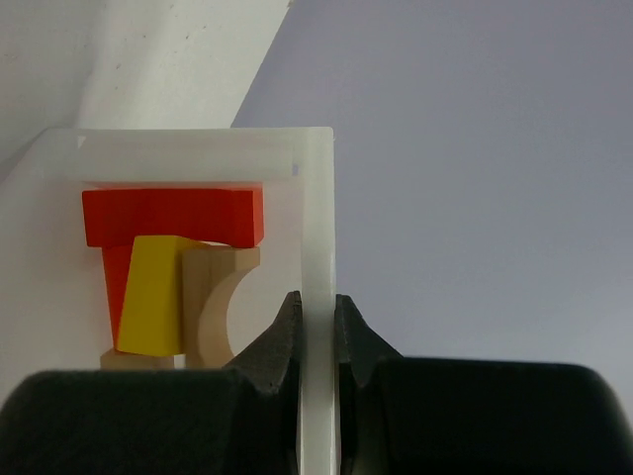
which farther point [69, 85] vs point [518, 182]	point [518, 182]
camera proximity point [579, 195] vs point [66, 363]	point [66, 363]
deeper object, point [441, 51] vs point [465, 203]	point [465, 203]
